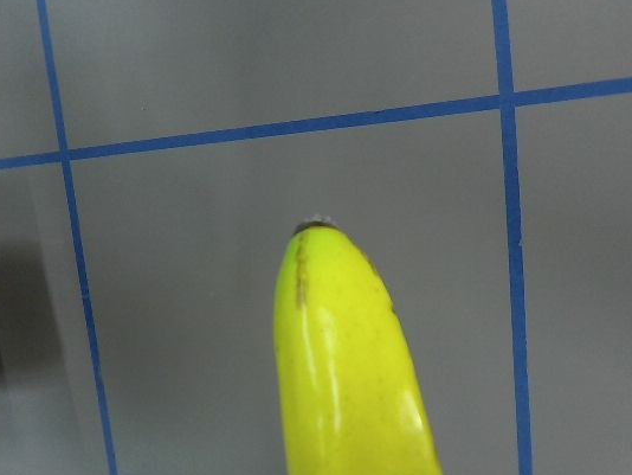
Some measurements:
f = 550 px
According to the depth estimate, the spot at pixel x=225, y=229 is 0.48 meters from the camera.
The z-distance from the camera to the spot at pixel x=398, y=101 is 0.41 meters.
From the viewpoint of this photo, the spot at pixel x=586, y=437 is 0.41 meters away.
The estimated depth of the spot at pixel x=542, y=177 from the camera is 0.39 meters.
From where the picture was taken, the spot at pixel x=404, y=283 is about 0.43 meters away.
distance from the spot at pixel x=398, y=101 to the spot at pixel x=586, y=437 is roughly 0.29 meters
